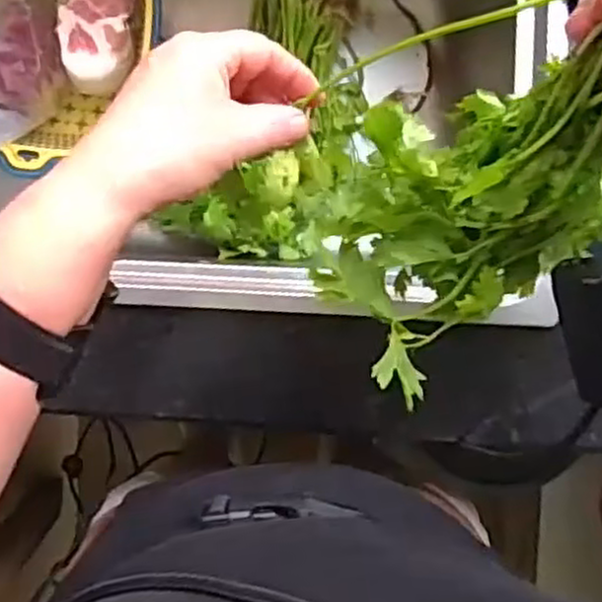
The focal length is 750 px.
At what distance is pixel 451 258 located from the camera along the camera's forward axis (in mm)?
418

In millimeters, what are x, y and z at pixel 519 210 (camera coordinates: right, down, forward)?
(109, -48, 383)

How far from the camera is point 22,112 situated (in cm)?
65.8

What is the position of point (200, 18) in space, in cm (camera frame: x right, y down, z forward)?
(-10.4, -29.4, 74.2)

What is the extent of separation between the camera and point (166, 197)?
1.071 feet

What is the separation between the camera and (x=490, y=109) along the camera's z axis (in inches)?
16.68

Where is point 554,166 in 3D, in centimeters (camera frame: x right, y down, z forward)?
(12.3, -6.8, 37.1)

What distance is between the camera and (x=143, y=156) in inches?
12.36

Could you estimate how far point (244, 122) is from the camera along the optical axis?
1.131 ft

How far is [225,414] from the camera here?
1.869 ft

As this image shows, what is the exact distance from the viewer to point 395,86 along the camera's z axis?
739 millimetres

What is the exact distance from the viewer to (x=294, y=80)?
37.1 cm
